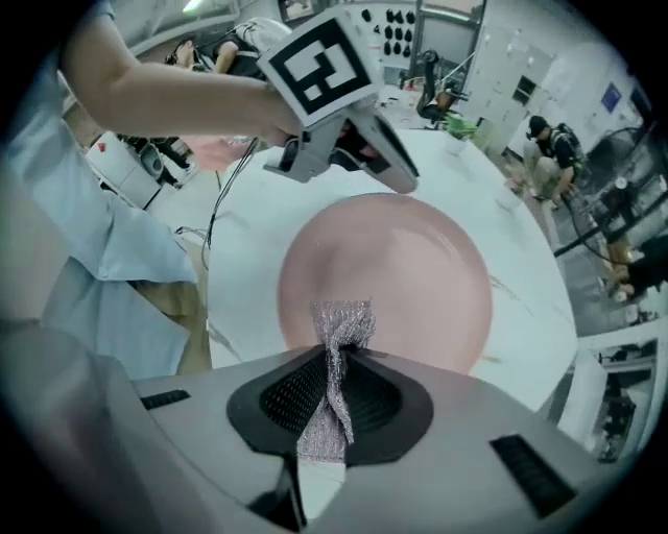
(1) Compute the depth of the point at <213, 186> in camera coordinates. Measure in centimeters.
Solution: 137.1 cm.
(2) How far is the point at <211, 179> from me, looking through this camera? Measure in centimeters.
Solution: 141.2 cm.
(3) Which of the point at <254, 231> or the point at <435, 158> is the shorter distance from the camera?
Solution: The point at <254, 231>.
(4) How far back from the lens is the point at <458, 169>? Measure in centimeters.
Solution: 26.4 cm.
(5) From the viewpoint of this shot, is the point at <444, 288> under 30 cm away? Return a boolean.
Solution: True
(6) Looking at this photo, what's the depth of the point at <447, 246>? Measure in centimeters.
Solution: 19.0 cm.
